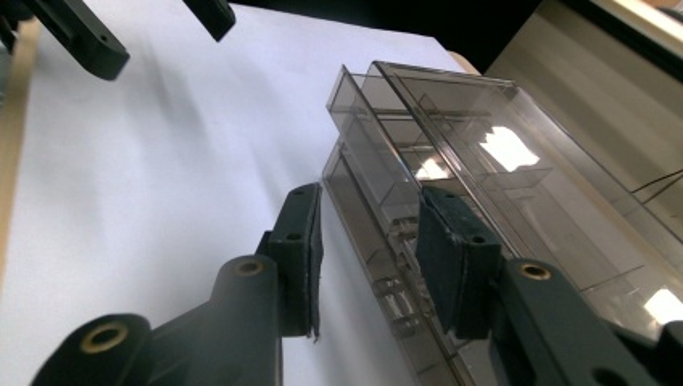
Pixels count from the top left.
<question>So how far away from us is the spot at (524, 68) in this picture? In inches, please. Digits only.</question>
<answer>53.5</answer>
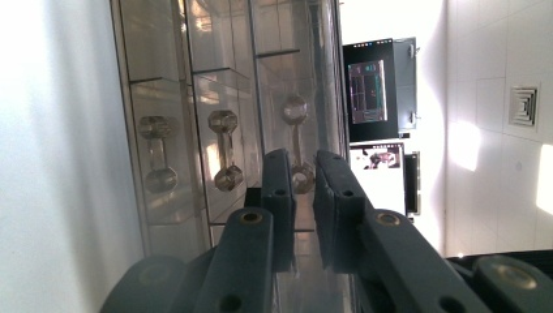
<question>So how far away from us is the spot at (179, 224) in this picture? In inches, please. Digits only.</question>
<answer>5.3</answer>
